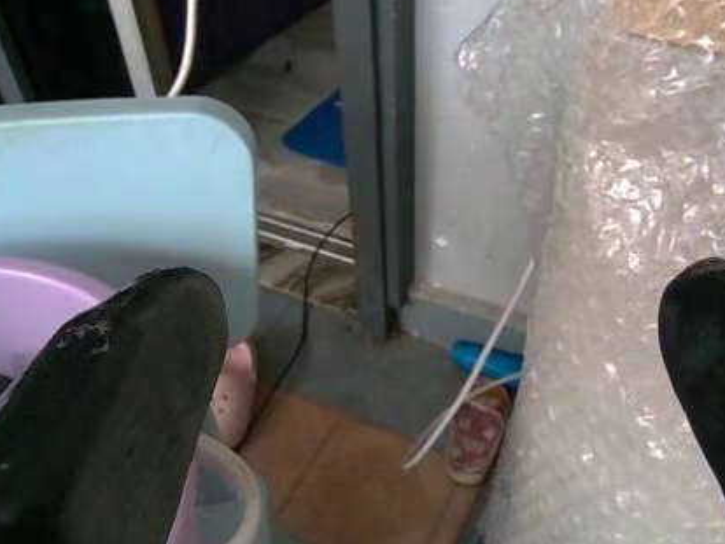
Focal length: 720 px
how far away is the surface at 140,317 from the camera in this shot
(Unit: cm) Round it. 8
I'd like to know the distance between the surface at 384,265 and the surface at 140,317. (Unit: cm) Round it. 97
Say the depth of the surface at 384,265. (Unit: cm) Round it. 104
